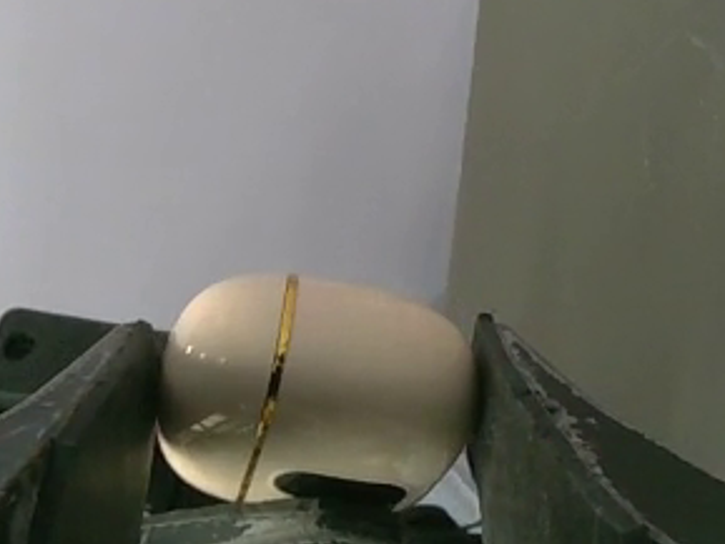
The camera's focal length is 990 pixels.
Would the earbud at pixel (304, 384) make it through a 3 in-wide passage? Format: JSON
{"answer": true}

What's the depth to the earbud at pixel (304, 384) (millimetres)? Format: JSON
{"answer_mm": 133}

